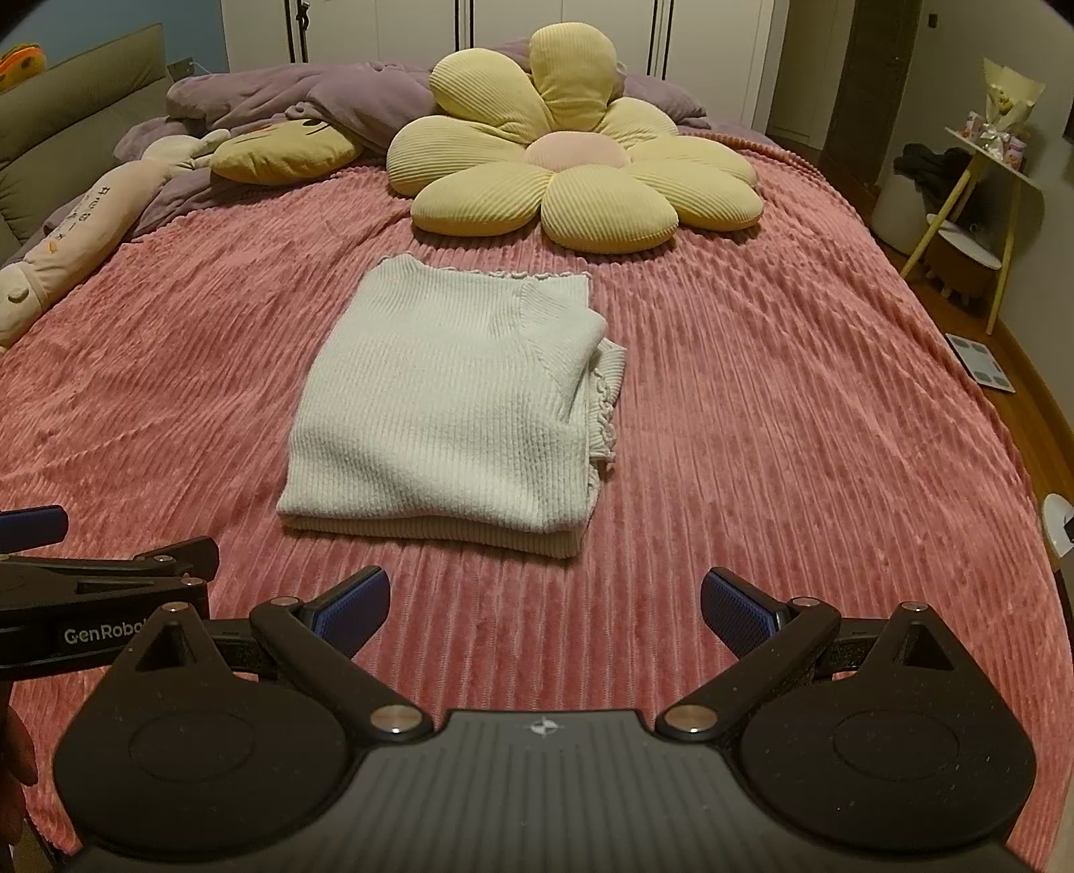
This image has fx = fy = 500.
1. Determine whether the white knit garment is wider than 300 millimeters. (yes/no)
no
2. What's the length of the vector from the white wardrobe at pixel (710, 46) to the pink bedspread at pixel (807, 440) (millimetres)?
2083
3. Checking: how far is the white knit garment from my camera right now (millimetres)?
315
